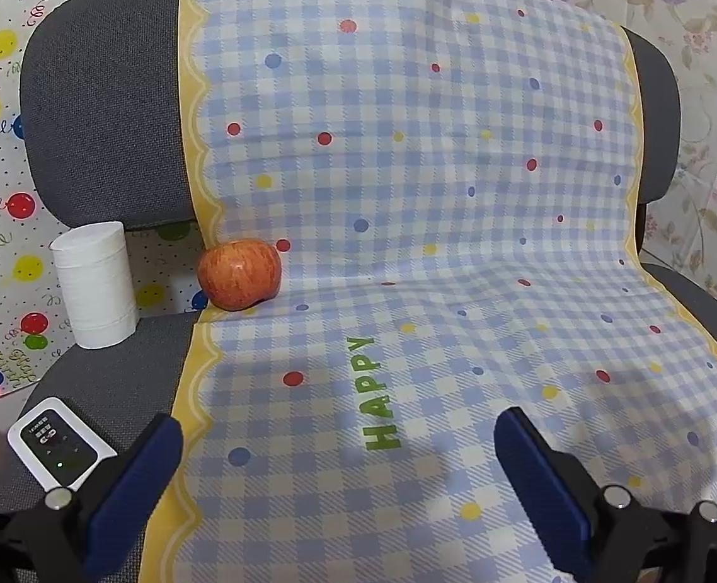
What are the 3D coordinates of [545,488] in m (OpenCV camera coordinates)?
(0.045, 0.046, 0.076)

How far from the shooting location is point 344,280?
424 mm

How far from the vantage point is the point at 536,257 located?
0.459m

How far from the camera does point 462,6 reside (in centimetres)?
33.0

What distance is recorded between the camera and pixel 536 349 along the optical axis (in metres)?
0.305

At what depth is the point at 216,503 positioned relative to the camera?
0.655 feet

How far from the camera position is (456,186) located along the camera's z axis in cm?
40.4

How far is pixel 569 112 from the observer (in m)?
0.390

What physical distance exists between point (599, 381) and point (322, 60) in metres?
0.369

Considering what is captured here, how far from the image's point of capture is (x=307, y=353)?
0.313 meters

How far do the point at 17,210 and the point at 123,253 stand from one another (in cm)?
24.5

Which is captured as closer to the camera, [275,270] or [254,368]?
[254,368]

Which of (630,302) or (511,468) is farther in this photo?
(630,302)

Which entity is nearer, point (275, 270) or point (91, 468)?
point (91, 468)

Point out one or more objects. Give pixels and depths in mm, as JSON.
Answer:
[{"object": "screen", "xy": [53, 443], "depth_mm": 192}, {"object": "blue gingham party cloth", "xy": [434, 276], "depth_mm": 430}, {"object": "white paper cup", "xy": [95, 285], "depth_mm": 282}, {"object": "apple", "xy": [240, 274], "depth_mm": 340}, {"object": "grey office chair", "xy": [100, 93], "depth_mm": 269}]

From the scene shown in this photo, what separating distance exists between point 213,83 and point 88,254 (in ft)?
0.615

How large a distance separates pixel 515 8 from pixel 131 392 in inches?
22.17

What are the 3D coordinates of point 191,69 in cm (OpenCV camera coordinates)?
(-14.8, -20.5, 28.7)
